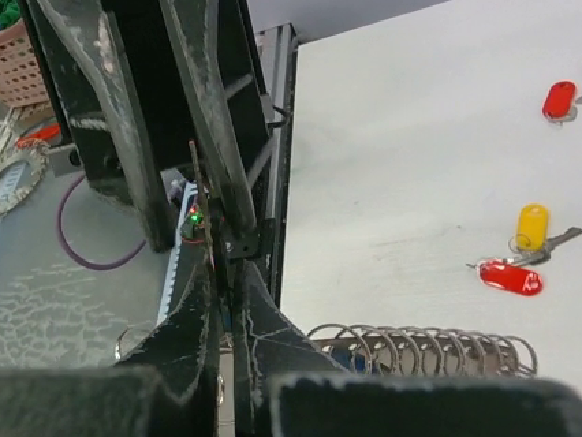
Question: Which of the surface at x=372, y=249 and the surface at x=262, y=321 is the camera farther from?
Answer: surface at x=372, y=249

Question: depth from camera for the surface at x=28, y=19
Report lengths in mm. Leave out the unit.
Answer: 155

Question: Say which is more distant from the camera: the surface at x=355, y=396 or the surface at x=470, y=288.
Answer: surface at x=470, y=288

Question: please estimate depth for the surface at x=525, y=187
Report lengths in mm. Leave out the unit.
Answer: 514

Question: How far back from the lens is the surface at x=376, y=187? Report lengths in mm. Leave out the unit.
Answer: 575

